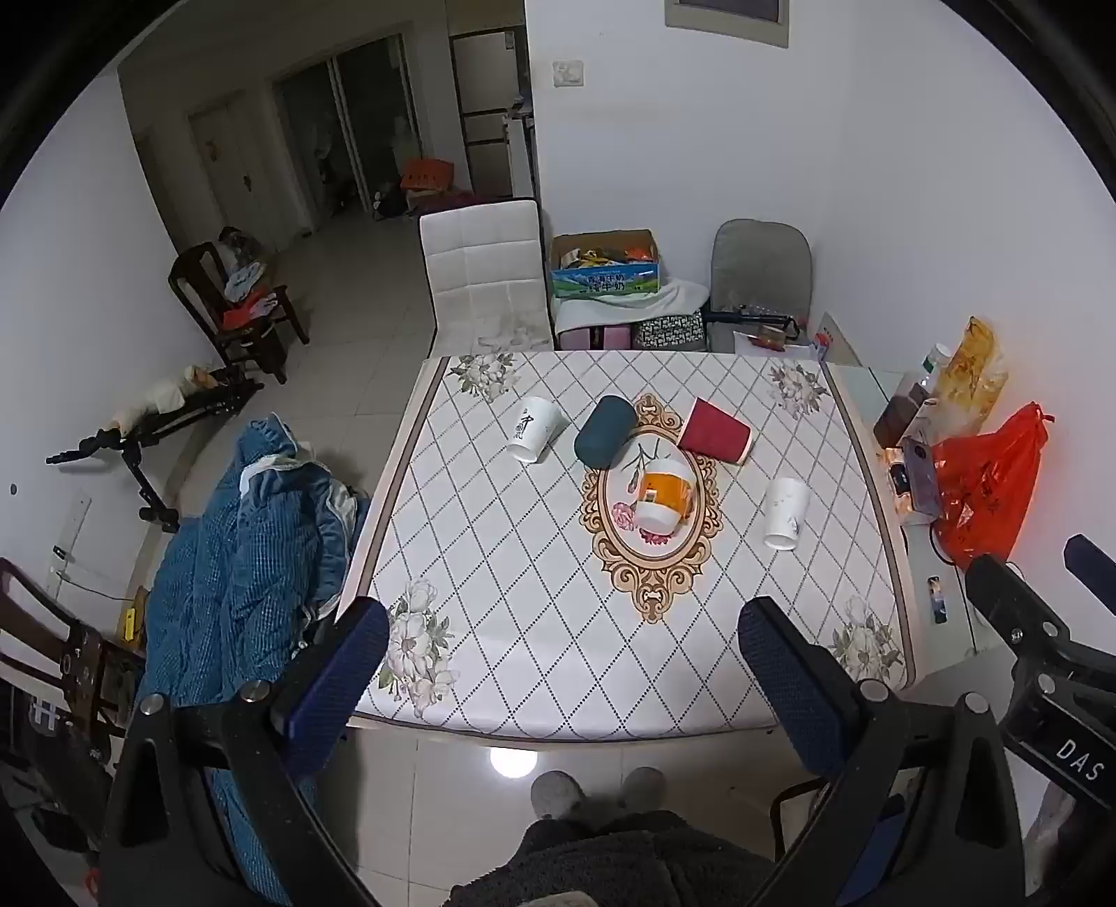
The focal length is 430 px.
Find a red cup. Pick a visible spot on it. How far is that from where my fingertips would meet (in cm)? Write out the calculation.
Where the fingertips would meet: pixel (559, 585), depth: about 13.1 cm
Red cup: pixel (714, 431), depth: about 63.7 cm
Ahead = object depth - fingertip depth = 63.7 - 13.1 = 50.6 cm
Right of the fingertips: about 24.1 cm
Down from the fingertips: about -10.1 cm
Straight-line distance = sqrt(ahead^2 + right^2 + down^2) = sqrt(50.6^2 + 24.1^2 + (-10.1)^2) = 56.9 cm
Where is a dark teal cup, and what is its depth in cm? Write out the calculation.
Pixel: (605, 431)
Edge pixels: (584, 465), (626, 400)
Span in the image = sqrt((626 - 584)^2 + (465 - 400)^2) = 77 px
Physical span: about 12.5 cm
Depth = focal length * physical span / span in the image = 430 * 12.5 / 77 = 69.8 cm
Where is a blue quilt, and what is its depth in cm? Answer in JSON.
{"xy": [236, 558], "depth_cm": 86.2}
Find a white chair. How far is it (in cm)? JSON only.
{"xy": [484, 278], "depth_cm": 133.9}
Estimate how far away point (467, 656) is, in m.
0.521
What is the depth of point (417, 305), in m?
2.384
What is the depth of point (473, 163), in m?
3.161
